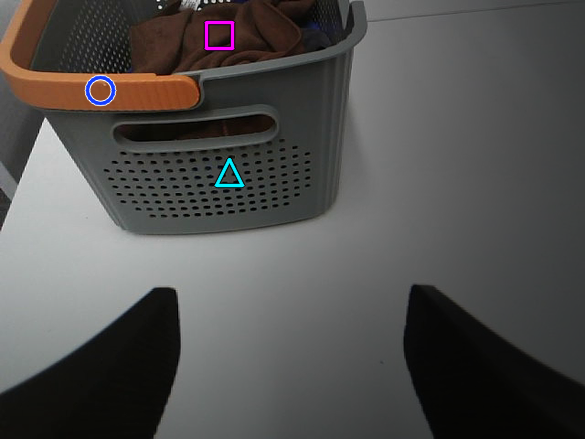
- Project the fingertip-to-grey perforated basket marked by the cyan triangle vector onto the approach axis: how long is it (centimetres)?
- 26.2 cm
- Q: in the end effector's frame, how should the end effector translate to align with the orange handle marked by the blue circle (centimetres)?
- left: 12.2 cm; up: 3.3 cm
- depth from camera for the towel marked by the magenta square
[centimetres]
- 48.1 cm
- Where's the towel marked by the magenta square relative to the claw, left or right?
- left
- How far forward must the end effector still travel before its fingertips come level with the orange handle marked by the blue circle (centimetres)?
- 20.7 cm
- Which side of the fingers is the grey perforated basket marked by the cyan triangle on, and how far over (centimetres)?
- left: 4.8 cm
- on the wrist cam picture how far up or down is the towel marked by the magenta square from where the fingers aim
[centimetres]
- up: 6.4 cm
